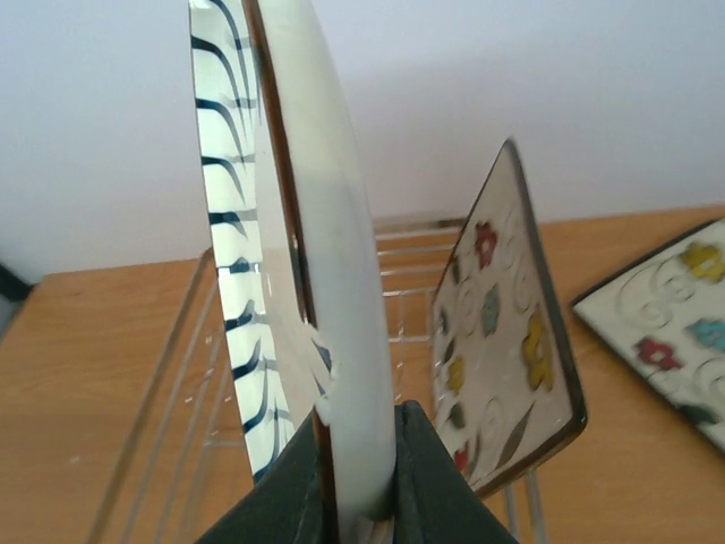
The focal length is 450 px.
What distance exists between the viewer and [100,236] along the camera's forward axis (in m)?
0.63

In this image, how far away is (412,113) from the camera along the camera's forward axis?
45.1cm

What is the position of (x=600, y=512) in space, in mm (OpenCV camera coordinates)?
(189, 192, 347)

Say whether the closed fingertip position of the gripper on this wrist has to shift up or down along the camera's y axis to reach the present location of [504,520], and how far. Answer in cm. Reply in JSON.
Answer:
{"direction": "down", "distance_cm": 17.1}

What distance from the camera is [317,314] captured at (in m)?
0.07

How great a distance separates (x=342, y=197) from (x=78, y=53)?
1.593 feet

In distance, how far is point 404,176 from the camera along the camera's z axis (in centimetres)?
51.3

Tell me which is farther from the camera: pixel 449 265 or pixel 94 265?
pixel 94 265

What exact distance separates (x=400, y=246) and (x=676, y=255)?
0.30 meters

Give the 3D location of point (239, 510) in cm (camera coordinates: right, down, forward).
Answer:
(-1.6, 3.1, 5.6)

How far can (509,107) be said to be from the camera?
43.9 centimetres

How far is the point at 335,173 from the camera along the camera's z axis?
0.222 feet

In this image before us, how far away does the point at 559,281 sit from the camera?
491 millimetres

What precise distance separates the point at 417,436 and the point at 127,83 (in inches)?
19.32

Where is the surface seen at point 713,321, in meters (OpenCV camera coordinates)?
(0.332, 0.049, 0.415)

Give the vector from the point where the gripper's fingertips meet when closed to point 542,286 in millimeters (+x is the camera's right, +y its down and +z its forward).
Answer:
(93, -24, 138)

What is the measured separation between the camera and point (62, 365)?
57.1 cm

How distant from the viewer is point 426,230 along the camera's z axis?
57.4cm

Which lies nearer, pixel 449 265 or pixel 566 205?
pixel 449 265

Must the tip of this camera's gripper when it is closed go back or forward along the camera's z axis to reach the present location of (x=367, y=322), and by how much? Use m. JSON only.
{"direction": "back", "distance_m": 0.026}

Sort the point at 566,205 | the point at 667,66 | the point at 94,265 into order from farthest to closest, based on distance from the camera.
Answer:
the point at 94,265
the point at 566,205
the point at 667,66

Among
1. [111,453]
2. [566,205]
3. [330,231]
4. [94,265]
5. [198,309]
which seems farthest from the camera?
[94,265]

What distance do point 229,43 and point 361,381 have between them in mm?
142

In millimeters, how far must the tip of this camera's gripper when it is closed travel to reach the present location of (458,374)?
293

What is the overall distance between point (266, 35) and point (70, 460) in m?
0.57

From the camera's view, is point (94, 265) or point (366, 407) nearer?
point (366, 407)

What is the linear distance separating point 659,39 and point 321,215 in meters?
0.45
